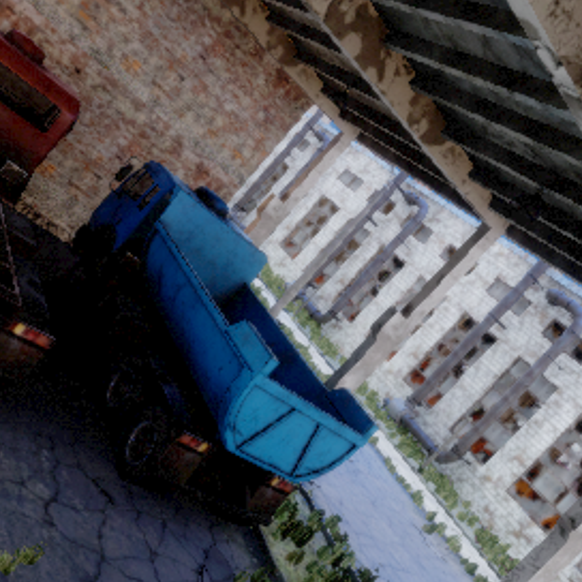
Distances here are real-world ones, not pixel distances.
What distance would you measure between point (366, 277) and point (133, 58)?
26544 mm

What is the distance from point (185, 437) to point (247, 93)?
39.2ft

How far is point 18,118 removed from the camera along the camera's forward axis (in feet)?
45.2

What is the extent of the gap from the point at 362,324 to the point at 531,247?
27771mm

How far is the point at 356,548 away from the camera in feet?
53.1

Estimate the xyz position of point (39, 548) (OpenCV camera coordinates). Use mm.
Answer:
(-2858, 2953, 7776)

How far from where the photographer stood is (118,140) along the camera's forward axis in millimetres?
18674

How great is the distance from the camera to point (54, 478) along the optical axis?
9.69 metres

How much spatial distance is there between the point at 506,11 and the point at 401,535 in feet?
51.4

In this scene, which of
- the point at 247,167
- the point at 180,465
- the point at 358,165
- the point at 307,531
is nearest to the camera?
the point at 180,465

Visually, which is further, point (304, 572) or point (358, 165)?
point (358, 165)

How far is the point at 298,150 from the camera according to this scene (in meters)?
57.0

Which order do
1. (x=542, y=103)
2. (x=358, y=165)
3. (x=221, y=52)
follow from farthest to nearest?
(x=358, y=165) → (x=221, y=52) → (x=542, y=103)

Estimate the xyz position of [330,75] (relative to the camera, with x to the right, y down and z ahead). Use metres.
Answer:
(0.99, -5.23, 16.93)

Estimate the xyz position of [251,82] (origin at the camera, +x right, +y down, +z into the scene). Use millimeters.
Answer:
(-1081, -5801, 19408)

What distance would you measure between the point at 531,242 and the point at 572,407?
19.0 metres

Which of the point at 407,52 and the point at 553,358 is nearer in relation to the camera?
the point at 407,52

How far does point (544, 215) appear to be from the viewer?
40.0 ft

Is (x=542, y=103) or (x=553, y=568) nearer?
(x=542, y=103)

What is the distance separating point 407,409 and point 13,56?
87.9 feet

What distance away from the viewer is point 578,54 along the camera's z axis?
19.7 ft

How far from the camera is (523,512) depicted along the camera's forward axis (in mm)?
29839

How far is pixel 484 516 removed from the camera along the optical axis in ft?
101
